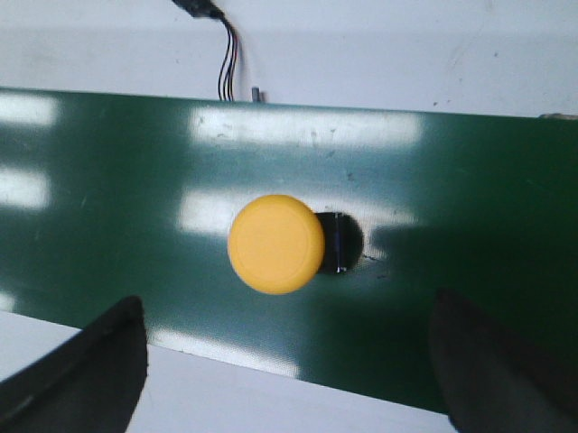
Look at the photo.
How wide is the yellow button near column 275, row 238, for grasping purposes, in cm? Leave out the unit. 3.0
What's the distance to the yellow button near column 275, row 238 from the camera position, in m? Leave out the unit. 0.136
